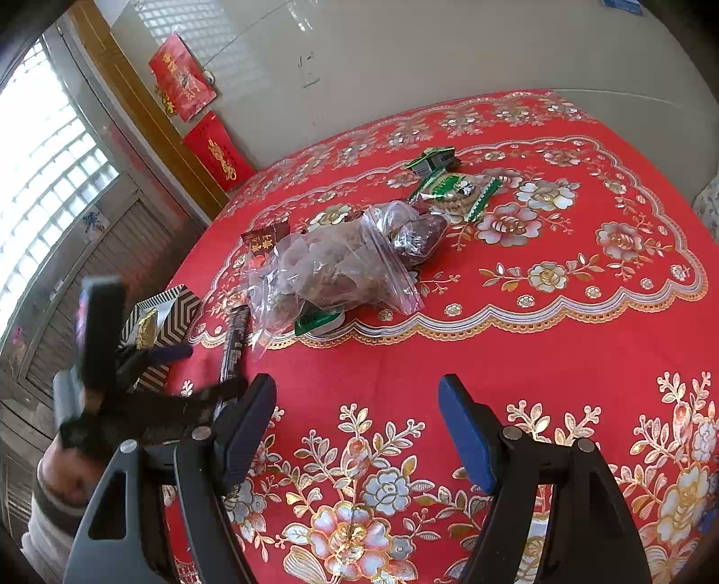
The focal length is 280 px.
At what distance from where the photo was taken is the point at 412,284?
8.10 inches

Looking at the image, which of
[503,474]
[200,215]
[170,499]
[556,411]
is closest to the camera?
[503,474]

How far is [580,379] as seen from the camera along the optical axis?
112mm

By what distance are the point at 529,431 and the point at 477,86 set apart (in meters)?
0.658

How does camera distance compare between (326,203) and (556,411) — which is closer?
(556,411)

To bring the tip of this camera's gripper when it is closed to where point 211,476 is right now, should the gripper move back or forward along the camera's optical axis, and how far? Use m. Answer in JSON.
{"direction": "back", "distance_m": 0.073}

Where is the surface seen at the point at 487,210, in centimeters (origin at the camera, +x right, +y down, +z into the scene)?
(11.9, -8.4, 22.2)

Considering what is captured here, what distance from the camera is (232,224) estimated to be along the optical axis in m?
0.505

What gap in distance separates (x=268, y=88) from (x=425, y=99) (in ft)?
1.270

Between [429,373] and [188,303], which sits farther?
[188,303]

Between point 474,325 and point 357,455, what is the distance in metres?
0.108

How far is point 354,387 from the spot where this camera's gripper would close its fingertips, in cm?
5.1

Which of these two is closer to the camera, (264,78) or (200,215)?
(264,78)

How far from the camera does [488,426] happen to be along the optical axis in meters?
0.070

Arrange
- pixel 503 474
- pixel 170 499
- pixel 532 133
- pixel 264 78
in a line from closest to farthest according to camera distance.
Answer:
pixel 503 474, pixel 170 499, pixel 532 133, pixel 264 78

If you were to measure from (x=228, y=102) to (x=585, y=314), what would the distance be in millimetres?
852

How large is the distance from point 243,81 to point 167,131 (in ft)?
1.038

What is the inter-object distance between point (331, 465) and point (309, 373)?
0.072m

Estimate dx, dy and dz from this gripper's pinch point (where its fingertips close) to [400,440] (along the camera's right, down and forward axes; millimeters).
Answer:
(24, 41, 13)

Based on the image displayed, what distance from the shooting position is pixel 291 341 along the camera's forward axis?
229mm

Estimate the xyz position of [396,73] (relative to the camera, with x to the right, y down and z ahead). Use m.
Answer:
(0.088, -0.512, 0.453)

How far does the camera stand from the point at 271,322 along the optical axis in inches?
7.56

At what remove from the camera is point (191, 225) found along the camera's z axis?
753 millimetres

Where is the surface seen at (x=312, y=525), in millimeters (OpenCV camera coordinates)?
(-27, 134, 126)

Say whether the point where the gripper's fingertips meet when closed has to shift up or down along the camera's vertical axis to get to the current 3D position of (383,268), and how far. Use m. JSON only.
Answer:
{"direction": "up", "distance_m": 0.062}

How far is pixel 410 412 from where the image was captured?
0.495 ft

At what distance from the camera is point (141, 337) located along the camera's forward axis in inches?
12.64
